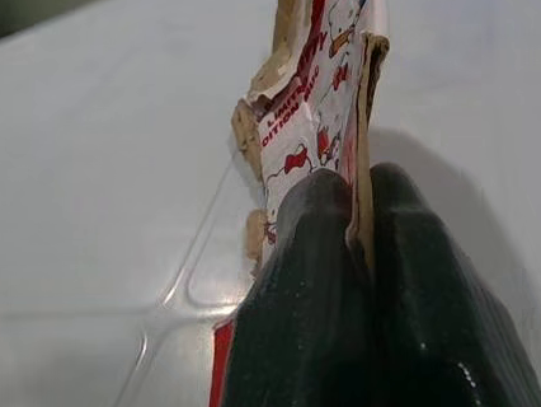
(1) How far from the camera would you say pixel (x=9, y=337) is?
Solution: Approximately 18.2 cm
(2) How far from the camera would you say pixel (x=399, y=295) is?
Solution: Approximately 6.4 cm
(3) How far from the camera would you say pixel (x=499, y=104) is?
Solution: Approximately 20.2 cm
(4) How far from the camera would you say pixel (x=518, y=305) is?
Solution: Approximately 13.6 cm
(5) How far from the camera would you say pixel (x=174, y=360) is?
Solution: Approximately 16.0 cm
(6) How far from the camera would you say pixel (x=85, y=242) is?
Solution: Approximately 20.6 cm
